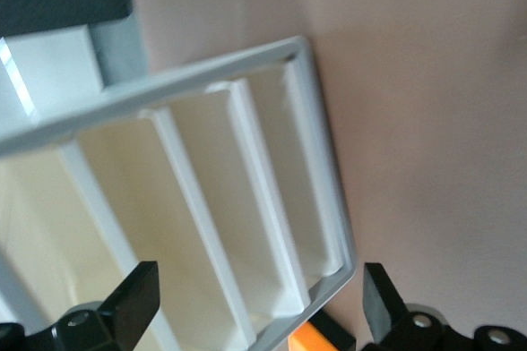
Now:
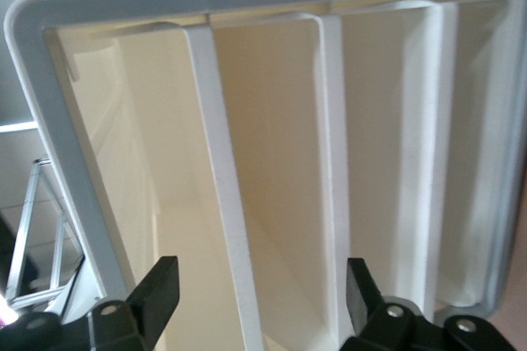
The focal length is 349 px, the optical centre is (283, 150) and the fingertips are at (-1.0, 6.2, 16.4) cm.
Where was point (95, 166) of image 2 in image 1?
[7, 254]
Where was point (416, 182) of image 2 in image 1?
[262, 196]
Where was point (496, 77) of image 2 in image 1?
[298, 112]
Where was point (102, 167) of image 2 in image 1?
[13, 254]
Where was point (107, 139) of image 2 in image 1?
[10, 229]
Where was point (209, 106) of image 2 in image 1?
[89, 190]
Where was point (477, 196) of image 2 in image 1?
[314, 186]
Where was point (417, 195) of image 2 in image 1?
[266, 205]
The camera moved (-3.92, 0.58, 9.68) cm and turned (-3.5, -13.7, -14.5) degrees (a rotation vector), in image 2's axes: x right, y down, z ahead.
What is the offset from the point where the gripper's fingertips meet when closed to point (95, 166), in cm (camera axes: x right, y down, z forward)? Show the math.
In image 1: (7, 254)
Lens distortion: small, but there's too little parallax to triangulate reliably
Depth by eye ≈ 15.5 cm
Right of the camera = (x − centre x) × depth ÷ focal length = (95 − 283) × 15.5 ÷ 349 = -8.3 cm
Down from the camera = (y − centre y) × depth ÷ focal length = (166 − 150) × 15.5 ÷ 349 = 0.7 cm
From the fingertips = (right, down, depth) − fingertips = (-8.3, 0.7, 15.5) − (-1.0, 6.2, 16.4) = (-7.3, -5.5, -0.9) cm
Between the fingers? no
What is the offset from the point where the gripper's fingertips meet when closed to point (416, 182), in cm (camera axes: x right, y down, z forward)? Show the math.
In image 1: (262, 196)
Lens distortion: small
Without the rotation = (262, 196) rotated by (3.5, 13.7, 14.5) degrees = (337, 179)
Shift in x = 337 − 416 = -79 px
Pixels from centre = 337 − 283 = 54 px
Depth = (focal length × move right − pixels from centre × move ahead) ÷ shift = (349 × (-3.92) − 54 × 9.68) ÷ (-79) = (-1368.08 − 522.72) ÷ (-79) = -1890.8 ÷ (-79) = 23.9 cm
Right of the camera = (x − centre x) × depth ÷ focal length = (416 − 283) × 23.9 ÷ 349 = 9.1 cm
Down from the camera = (y − centre y) × depth ÷ focal length = (182 − 150) × 23.9 ÷ 349 = 2.2 cm
From the fingertips = (right, down, depth) − fingertips = (9.1, 2.2, 23.9) − (-1.0, 6.2, 16.4) = (10.1, -4.0, 7.5) cm
Between the fingers? no
